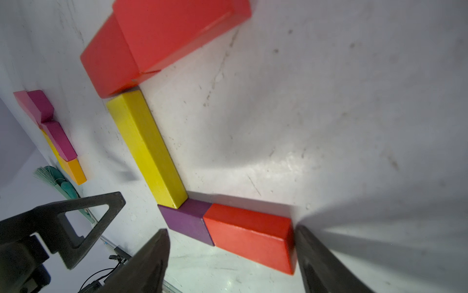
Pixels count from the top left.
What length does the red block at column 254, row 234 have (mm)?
62 millimetres
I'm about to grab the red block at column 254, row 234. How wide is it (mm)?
33 millimetres
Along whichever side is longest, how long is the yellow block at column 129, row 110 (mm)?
89 millimetres
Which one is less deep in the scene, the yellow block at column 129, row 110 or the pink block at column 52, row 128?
the yellow block
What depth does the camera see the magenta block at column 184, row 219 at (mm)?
135 millimetres
